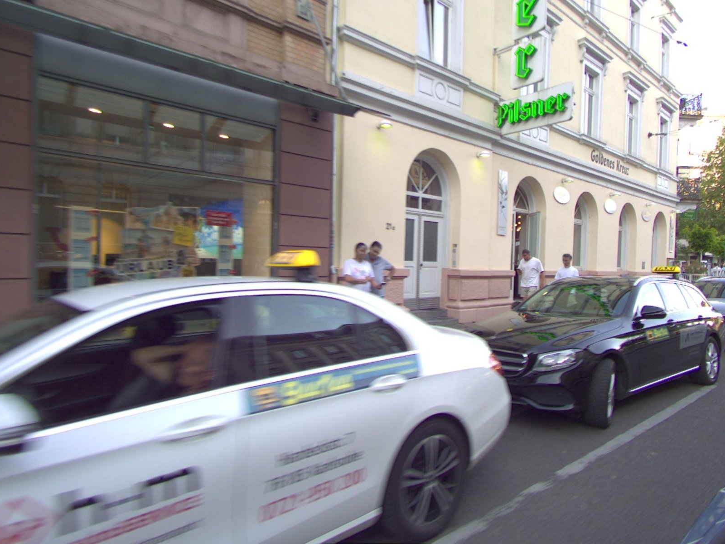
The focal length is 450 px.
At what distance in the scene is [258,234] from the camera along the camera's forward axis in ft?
25.1

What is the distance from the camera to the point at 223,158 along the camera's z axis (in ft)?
29.1

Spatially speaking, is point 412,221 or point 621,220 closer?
point 412,221

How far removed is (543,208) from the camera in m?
13.1

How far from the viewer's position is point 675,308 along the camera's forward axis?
553cm

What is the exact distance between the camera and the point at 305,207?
748cm

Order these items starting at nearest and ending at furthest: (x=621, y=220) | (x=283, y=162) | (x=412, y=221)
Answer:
1. (x=283, y=162)
2. (x=412, y=221)
3. (x=621, y=220)

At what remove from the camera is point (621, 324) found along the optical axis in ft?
15.4

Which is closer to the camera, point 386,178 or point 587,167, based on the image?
point 386,178

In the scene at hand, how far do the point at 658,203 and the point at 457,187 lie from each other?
13.1 m

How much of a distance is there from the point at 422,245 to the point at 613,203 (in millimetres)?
9450

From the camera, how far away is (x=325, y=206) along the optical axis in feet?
25.4

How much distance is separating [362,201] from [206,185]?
5.11 meters

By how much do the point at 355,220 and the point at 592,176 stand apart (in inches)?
403

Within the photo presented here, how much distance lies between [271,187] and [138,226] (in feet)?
6.67

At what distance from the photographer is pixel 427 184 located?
39.2 ft

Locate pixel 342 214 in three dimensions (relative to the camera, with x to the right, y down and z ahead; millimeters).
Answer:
(-361, -1027, 8296)

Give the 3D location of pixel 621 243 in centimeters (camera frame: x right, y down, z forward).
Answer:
(957, -103, 1642)

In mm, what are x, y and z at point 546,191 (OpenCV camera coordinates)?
(5364, -2268, 12963)

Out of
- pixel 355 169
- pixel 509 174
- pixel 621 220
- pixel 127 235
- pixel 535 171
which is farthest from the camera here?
pixel 621 220

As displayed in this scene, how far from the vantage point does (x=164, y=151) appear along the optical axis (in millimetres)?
8369

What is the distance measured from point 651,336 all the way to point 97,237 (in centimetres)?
681
